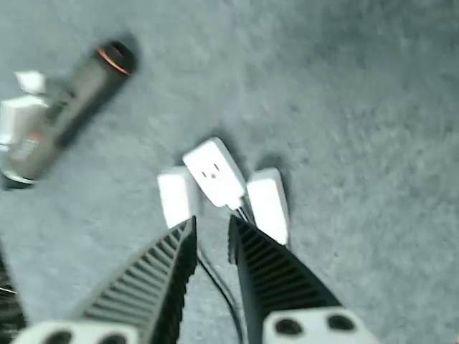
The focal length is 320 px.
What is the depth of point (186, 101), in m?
0.266
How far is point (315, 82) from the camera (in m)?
0.234
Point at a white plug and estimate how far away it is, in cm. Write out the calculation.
Location: (212, 168)
Opposite edges: (198, 145), (238, 207)
Size in pixels = sqrt((238 - 198)^2 + (207 - 145)^2) = 74 px
Physical size: about 5.8 cm
Depth = focal length * physical size / size in pixels = 320 * 5.8 / 74 = 25.1 cm
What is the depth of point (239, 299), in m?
0.286
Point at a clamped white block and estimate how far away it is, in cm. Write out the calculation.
Location: (179, 191)
Opposite edges: (160, 199), (198, 192)
Size in pixels = sqrt((198 - 160)^2 + (199 - 192)^2) = 39 px
Physical size: about 3.2 cm
Depth = focal length * physical size / size in pixels = 320 * 3.2 / 39 = 26.3 cm
